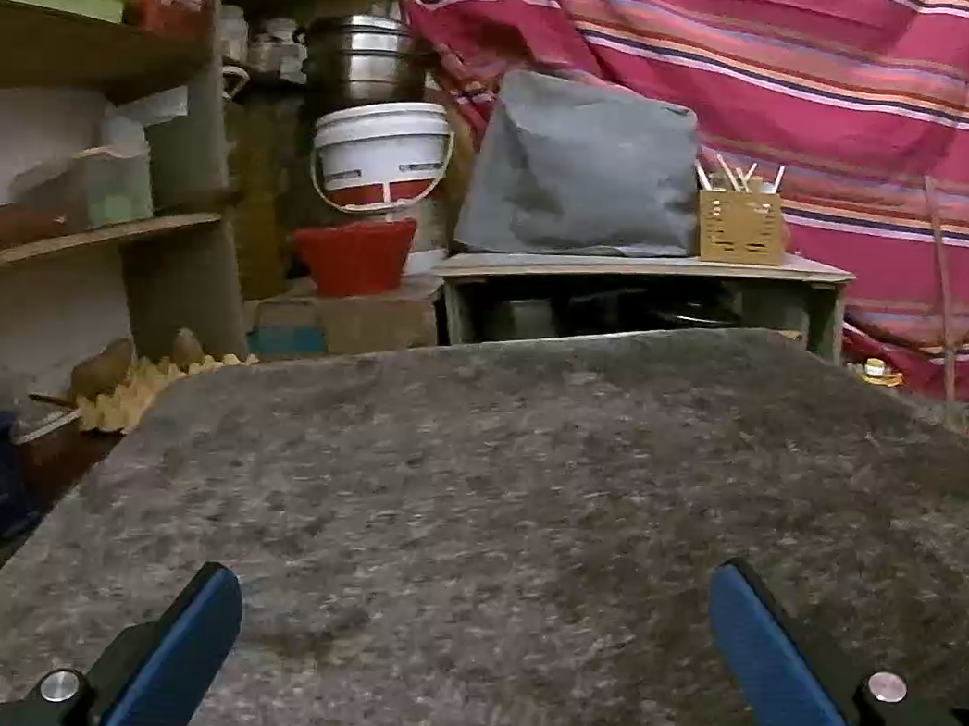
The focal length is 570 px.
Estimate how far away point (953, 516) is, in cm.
25.6
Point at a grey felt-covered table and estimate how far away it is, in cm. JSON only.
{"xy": [518, 486], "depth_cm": 36.0}
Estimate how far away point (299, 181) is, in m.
1.181
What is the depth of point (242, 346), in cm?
94.7
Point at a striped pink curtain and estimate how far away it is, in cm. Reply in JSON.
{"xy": [750, 5], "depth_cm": 100.5}
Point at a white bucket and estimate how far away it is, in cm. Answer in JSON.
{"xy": [384, 157], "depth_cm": 108.1}
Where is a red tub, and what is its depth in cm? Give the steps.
Position in the image: (356, 259)
Edges: (303, 262), (409, 255)
Apparent size = sqrt((409 - 303)^2 + (262 - 255)^2) = 106 px
Real size: about 19.2 cm
Depth = focal length * real size / apparent size = 570 * 19.2 / 106 = 103.2 cm
